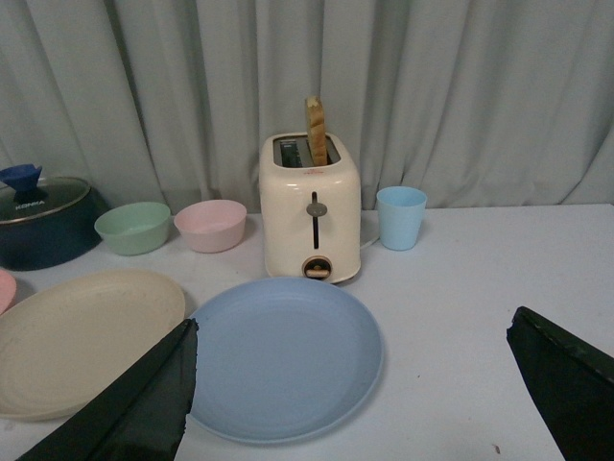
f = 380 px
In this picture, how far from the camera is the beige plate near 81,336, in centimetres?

45.6 centimeters

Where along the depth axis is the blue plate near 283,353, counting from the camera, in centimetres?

42.6 centimeters

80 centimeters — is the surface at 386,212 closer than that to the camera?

Yes

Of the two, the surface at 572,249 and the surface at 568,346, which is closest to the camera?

The surface at 568,346

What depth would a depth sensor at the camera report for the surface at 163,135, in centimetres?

63.8 centimeters

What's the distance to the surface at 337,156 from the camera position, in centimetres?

52.0 centimeters

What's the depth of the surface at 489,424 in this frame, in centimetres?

35.4 centimeters

